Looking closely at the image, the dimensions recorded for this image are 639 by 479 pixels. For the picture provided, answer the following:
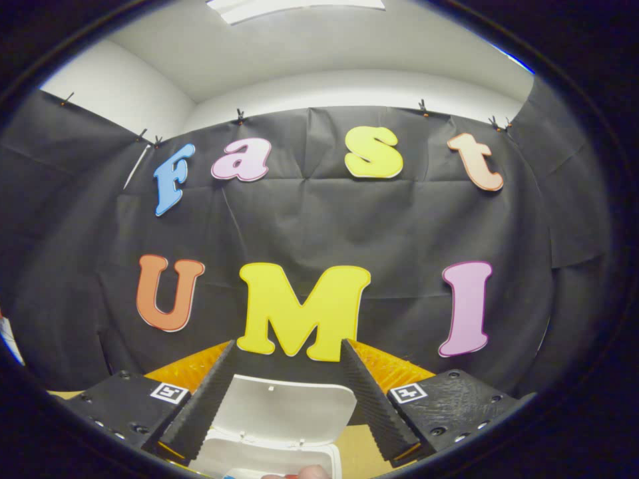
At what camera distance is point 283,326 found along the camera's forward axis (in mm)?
515

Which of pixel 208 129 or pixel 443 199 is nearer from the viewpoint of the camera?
pixel 443 199

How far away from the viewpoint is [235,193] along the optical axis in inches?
25.88

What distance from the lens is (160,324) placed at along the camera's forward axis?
0.530 meters

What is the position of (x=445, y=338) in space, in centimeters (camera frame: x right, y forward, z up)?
(35.2, 43.8, -29.3)

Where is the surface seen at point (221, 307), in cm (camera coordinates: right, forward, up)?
(-28.6, 55.0, -22.9)

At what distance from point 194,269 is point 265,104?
5.232ft

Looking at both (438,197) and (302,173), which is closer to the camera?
(438,197)

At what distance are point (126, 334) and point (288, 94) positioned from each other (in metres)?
2.105

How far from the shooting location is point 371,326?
1.622 feet

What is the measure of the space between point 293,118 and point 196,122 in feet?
4.870

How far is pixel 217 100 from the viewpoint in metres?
1.571

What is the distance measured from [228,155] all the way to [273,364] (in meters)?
0.848

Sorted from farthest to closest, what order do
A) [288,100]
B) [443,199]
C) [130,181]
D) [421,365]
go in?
[288,100], [130,181], [443,199], [421,365]

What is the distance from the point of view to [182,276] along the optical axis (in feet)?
1.913

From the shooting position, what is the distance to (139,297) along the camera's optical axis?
559 millimetres

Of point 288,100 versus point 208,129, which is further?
point 288,100

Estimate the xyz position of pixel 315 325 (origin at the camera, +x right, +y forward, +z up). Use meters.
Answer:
(-0.004, 0.510, -0.252)

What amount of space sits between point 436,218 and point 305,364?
59.3 cm

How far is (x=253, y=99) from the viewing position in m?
1.447

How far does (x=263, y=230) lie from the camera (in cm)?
60.0

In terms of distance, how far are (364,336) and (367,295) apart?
122 millimetres

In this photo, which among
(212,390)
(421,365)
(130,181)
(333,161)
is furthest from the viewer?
(130,181)
